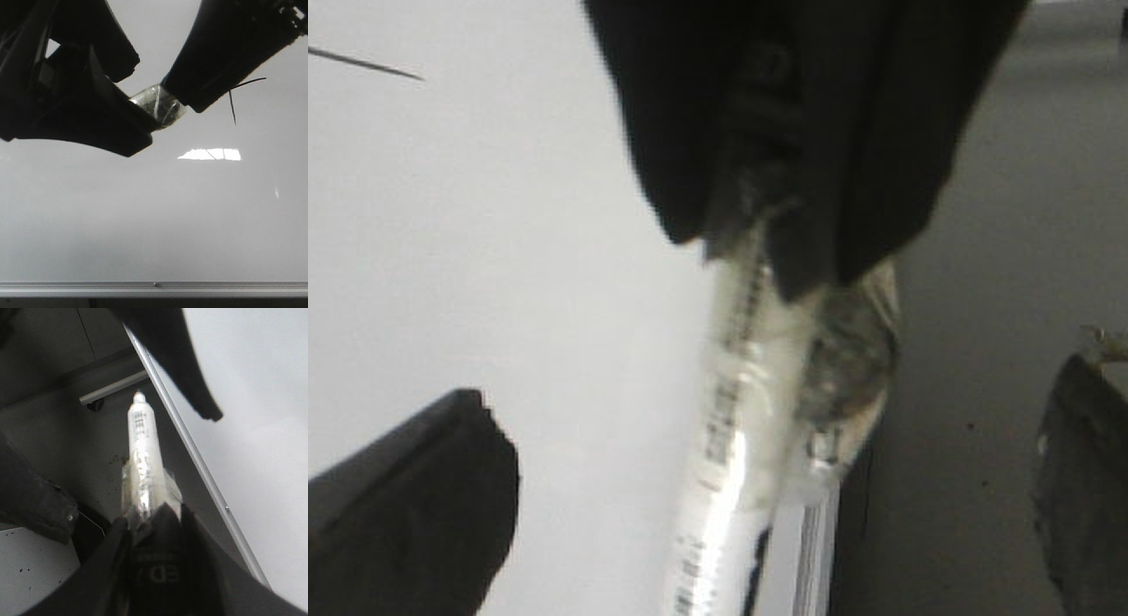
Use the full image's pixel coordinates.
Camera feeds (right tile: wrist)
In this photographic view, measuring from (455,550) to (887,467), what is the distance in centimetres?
99.1

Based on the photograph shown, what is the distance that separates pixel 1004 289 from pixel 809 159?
3.338 ft

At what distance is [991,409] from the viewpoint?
101.6cm

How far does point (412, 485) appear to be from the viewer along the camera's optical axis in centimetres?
9.5

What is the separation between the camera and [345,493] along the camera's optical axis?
0.087 metres

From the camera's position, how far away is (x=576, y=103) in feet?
1.125

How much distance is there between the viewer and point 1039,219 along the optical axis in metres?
1.055

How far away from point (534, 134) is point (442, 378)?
98mm

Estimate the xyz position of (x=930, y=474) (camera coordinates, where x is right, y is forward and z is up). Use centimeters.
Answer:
(25.7, 102.7, -20.0)

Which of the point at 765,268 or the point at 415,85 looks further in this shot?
the point at 415,85

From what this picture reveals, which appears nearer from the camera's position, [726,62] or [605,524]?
[726,62]

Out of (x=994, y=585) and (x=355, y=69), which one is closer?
(x=355, y=69)

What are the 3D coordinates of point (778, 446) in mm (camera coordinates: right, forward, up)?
(9, 122, -20)

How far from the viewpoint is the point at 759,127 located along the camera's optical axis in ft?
0.338

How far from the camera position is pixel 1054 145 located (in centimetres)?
107.6

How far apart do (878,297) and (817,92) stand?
43 mm

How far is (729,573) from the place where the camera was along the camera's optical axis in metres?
0.127
